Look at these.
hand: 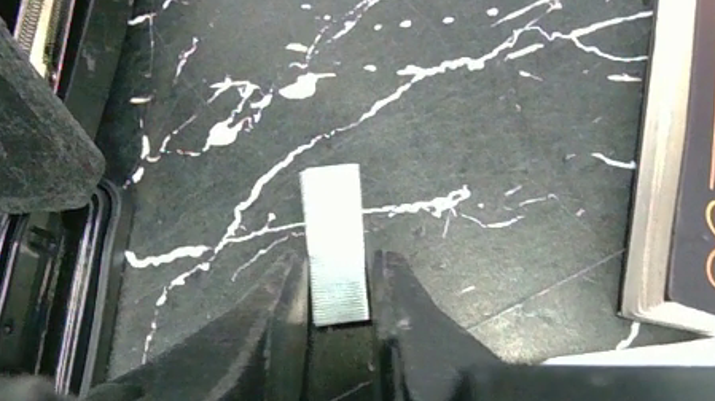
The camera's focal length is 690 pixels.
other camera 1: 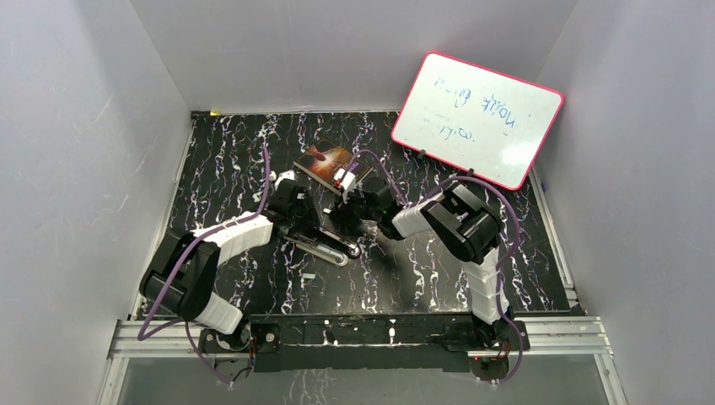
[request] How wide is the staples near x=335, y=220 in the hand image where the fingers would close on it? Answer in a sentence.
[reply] The breadth of the staples near x=335, y=220 in the hand image is about 12 millimeters.
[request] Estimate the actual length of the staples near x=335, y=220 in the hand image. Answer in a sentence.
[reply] A ruler laid along the staples near x=335, y=220 in the hand image would read about 34 millimeters.
